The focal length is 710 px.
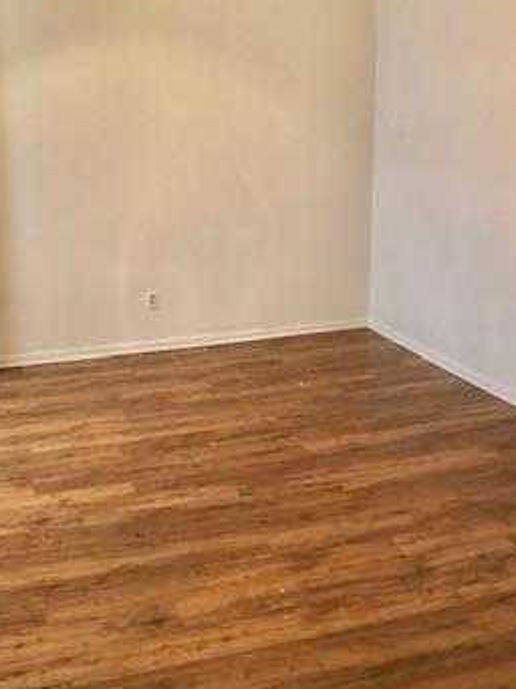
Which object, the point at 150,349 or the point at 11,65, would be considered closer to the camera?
the point at 11,65

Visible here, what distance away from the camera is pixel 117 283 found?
14.2 ft

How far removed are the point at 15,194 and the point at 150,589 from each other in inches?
101

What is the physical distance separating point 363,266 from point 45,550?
10.2 feet

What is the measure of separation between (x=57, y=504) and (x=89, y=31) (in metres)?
2.67

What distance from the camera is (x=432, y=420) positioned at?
3612 mm

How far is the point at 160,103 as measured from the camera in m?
4.09

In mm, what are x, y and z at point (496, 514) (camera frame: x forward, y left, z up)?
(2817, -878, -621)

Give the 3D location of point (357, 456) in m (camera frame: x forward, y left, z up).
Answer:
(3.22, -0.43, -0.48)

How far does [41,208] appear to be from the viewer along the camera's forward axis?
4.04 m

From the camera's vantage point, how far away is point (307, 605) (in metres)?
2.28

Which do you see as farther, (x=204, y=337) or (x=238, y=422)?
(x=204, y=337)

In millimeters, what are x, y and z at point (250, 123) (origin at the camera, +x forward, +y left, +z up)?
(4318, 47, 1388)

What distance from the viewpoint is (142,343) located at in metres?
4.49

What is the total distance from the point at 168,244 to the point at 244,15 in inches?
58.3

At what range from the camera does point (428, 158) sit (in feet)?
13.7

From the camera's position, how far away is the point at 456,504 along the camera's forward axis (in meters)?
2.87

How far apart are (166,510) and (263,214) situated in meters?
2.33

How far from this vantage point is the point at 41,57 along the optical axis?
3.81 metres

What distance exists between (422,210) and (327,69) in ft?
3.58
